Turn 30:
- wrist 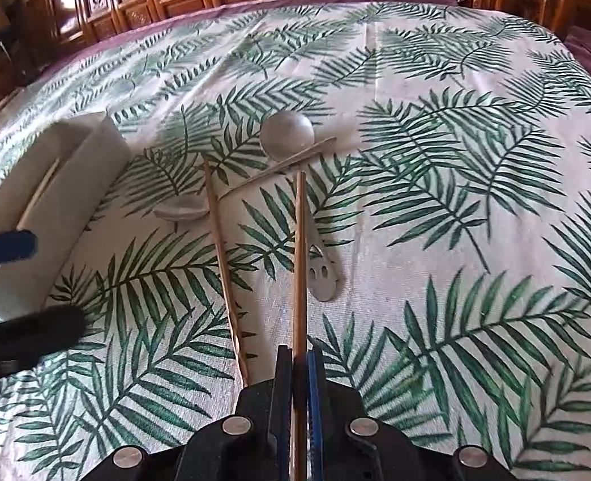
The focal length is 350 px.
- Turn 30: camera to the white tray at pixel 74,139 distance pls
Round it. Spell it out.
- Thirty-two centimetres.
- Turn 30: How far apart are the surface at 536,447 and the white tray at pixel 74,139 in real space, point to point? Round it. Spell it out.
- Forty-seven centimetres.
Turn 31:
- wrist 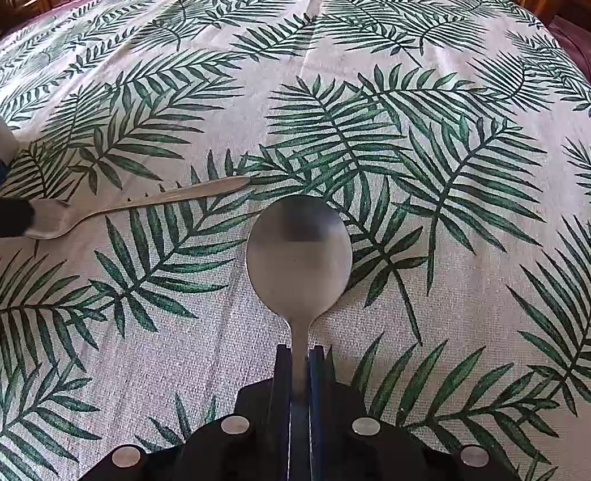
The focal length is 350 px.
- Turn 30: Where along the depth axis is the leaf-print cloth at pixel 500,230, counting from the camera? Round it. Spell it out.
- Nineteen centimetres.
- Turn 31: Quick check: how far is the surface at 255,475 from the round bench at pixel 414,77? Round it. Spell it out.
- Twenty-six centimetres.
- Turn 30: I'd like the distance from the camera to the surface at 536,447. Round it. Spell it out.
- Twelve centimetres.
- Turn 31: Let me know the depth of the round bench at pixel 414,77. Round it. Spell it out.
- Twenty-three centimetres.
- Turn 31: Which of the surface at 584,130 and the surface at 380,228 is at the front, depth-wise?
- The surface at 380,228.
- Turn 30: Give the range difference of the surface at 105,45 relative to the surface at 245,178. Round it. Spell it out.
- Ninety-one centimetres.
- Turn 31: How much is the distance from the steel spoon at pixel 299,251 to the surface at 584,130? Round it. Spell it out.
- Twenty-six centimetres.
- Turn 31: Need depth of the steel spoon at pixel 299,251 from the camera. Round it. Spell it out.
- Fourteen centimetres.
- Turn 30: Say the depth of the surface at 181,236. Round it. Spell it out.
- Twenty-four centimetres.
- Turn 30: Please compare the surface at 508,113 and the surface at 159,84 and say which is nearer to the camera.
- The surface at 508,113.
